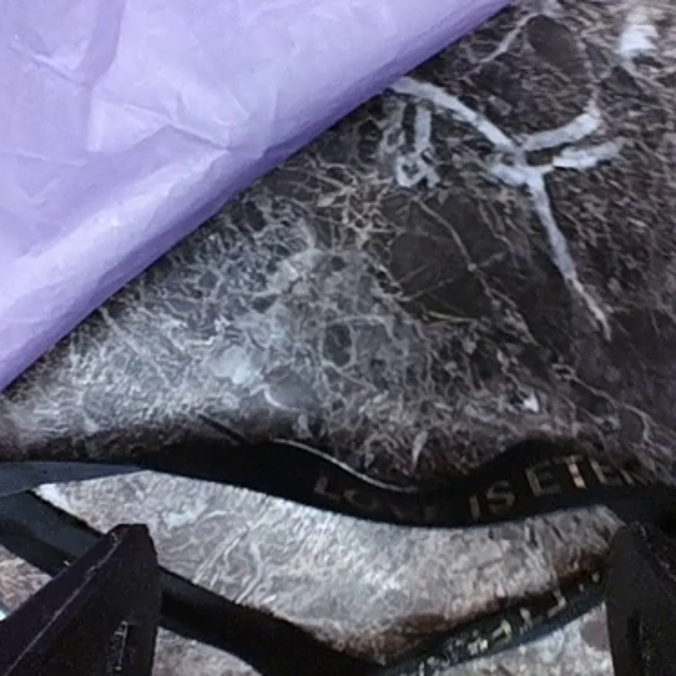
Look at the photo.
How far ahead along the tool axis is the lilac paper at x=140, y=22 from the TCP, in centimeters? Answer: About 6.9 cm.
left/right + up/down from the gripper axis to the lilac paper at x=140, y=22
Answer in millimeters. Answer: Move the gripper 53 mm left and 79 mm up.
